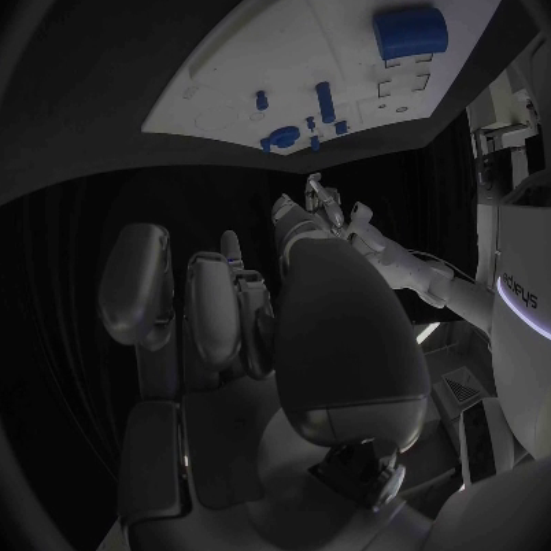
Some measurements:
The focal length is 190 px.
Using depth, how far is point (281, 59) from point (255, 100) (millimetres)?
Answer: about 65 millimetres
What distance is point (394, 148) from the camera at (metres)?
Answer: about 0.547 metres
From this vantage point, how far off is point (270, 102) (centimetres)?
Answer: about 18.7 centimetres
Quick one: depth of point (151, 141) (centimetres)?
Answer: about 21.4 centimetres
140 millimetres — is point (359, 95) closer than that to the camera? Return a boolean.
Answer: false
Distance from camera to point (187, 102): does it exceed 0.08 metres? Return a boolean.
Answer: true
